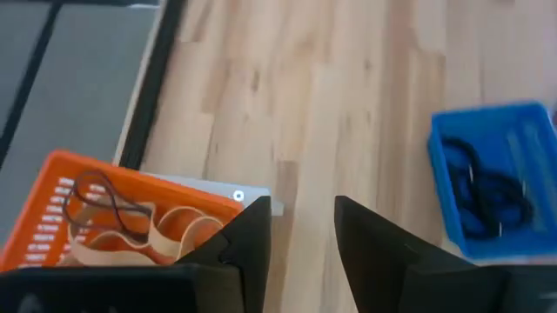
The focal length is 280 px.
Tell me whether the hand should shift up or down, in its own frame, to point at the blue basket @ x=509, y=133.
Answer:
down
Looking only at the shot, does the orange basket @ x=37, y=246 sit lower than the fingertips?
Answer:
yes
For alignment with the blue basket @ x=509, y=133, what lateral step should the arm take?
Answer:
27.0 cm right
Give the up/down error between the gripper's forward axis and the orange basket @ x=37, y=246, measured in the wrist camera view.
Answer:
8.4 cm down
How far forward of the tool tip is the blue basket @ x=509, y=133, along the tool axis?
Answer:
~23.7 cm
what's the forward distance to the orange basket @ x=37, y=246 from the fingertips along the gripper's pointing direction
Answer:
~8.5 cm
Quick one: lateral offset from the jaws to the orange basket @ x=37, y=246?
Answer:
20.1 cm left
